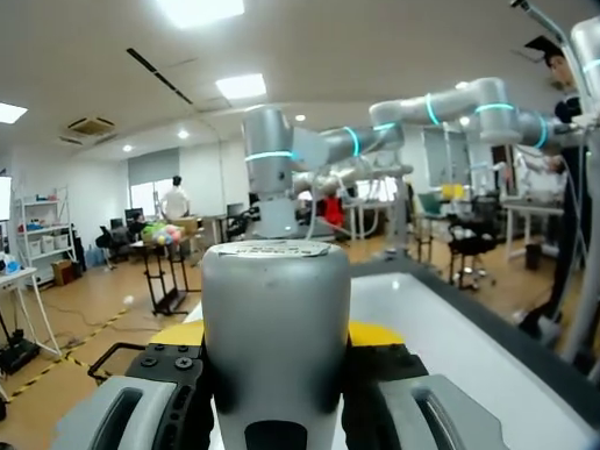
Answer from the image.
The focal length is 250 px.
Straight-line distance, the probe @ 276,395 to the surface at 271,197: 1.5 feet.
Of the pair the surface at 212,190 and the probe @ 276,395, the one farther out is the surface at 212,190.
Of the surface at 476,149 and the surface at 75,270, the more distant from the viewpoint is the surface at 476,149.
In the real scene, the surface at 212,190 and the surface at 430,243 are separated by 13.2 feet, point to point.
The range from the camera to the surface at 281,357 is 0.2 feet.
Given the surface at 470,180 and the surface at 430,243, the farther one from the lens is the surface at 470,180.
